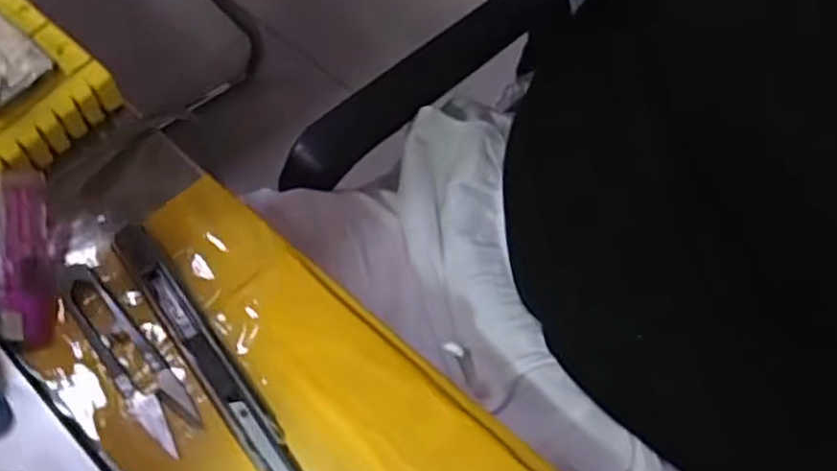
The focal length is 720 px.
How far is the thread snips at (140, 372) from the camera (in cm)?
32.4
